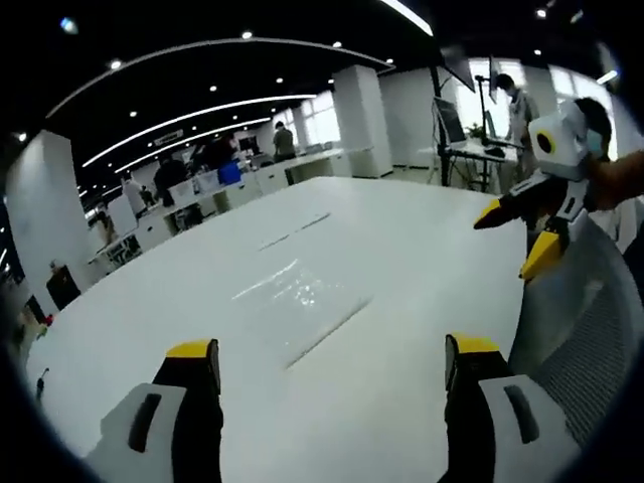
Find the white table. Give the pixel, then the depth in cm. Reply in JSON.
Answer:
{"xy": [404, 262], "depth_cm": 28.7}

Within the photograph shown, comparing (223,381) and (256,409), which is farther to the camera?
(223,381)

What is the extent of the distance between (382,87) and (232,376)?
471.7 cm

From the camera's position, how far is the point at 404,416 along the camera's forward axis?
0.141m

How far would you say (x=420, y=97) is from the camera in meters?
2.819

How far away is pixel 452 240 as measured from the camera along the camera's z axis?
0.275m

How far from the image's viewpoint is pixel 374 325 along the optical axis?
9.15 inches

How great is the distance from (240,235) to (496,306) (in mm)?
599

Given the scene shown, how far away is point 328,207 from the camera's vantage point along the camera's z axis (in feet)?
1.614

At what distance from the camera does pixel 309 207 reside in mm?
530

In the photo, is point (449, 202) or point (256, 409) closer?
point (256, 409)

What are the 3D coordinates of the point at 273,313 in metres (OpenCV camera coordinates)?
(-0.084, 0.107, 0.307)

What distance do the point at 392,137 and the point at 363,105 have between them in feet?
2.889

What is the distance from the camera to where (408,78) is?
9.256ft

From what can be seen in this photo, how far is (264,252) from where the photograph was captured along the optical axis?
0.452 metres

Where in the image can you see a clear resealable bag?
(302,302)

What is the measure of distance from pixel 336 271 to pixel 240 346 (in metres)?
0.190

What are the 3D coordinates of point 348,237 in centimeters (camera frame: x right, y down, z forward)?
(3.6, -0.9, 37.6)

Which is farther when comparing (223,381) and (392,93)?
(392,93)
